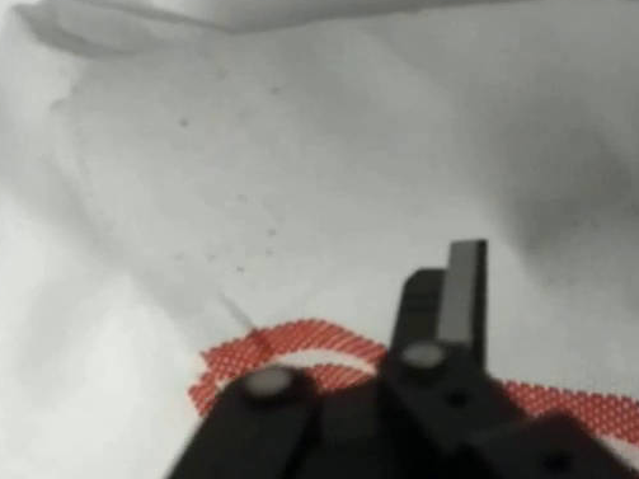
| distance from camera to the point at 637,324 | 8 inches |
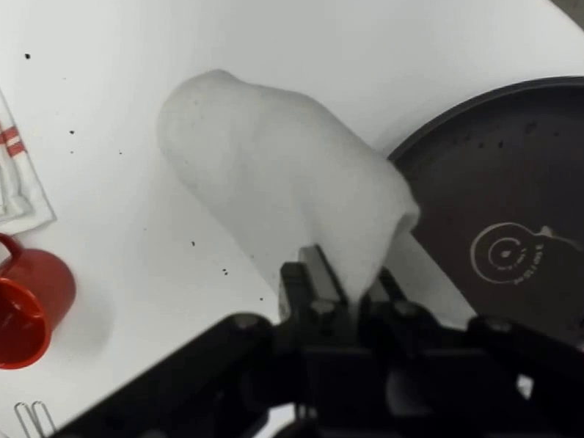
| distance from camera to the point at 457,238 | 20 inches |
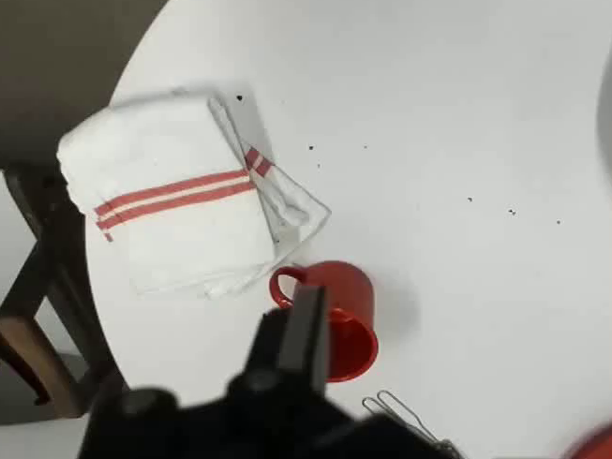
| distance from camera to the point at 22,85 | 58 inches |
